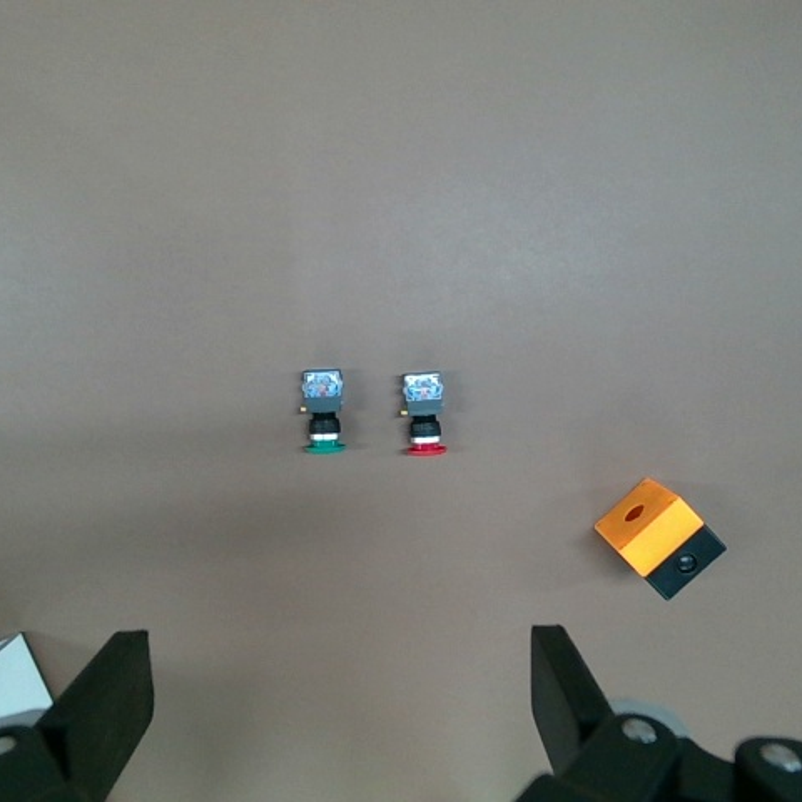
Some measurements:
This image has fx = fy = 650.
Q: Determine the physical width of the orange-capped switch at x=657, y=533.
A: Approximately 9.1 cm.
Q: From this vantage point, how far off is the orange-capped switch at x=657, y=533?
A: The orange-capped switch at x=657, y=533 sits about 56.5 cm away.
